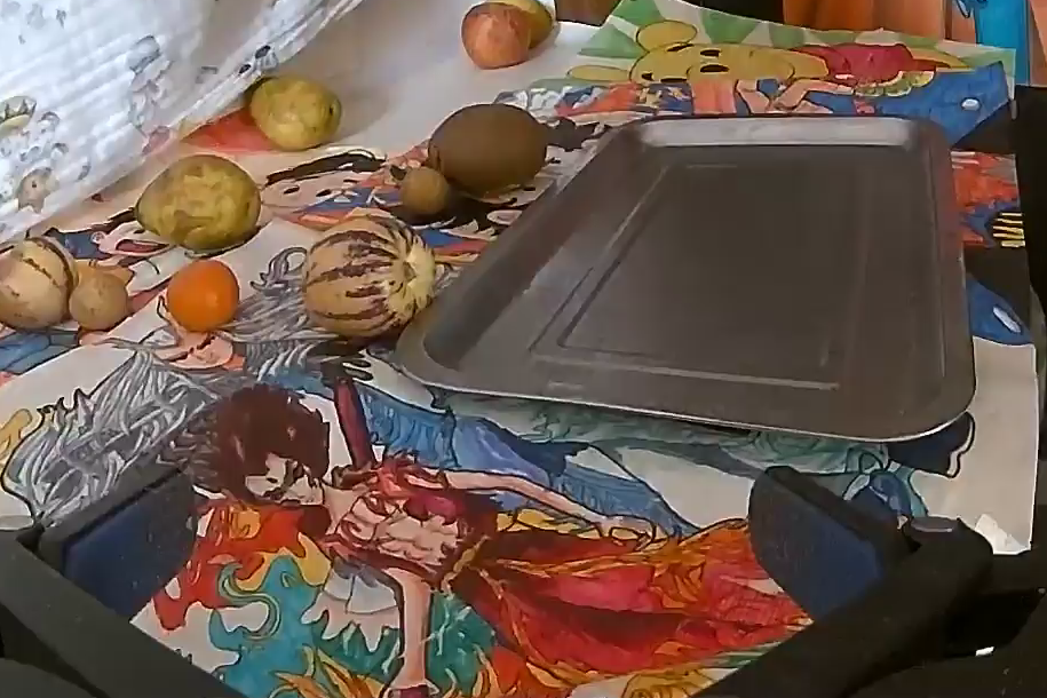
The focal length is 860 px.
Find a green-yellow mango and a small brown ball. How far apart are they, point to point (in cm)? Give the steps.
Green-yellow mango: at (197, 200), depth ≈ 42.8 cm
Small brown ball: at (426, 189), depth ≈ 45.1 cm
Gap across the image ≈ 11.8 cm
Depth gap = 45.1 - 42.8 = 2.3 cm
Total distance = √(gap across the image² + depth gap²) = √(11.8² + 2.3²) = 12.0 cm
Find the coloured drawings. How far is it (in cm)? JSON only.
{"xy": [418, 545], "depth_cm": 23.8}
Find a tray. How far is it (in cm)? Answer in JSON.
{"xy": [715, 269], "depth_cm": 36.4}
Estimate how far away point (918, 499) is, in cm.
21.5
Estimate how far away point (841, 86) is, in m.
0.504
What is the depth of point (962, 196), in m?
0.384
